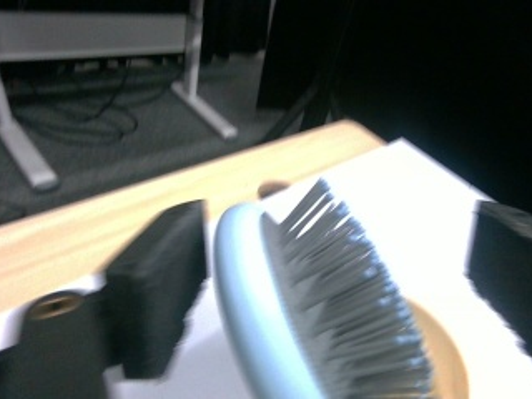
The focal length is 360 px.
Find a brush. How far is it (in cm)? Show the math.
Location: (326, 336)
Edge pixels: (230, 335), (393, 281)
Size in pixels = √((393 − 230)² + (335 − 281)²) = 172 px
Physical size ≈ 3.7 cm
Distance = focal length × physical size ÷ size in pixels = 360 × 3.7 ÷ 172 = 7.7 cm
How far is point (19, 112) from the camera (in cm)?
136.7
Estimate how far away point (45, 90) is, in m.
1.508
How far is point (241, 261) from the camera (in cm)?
8.0
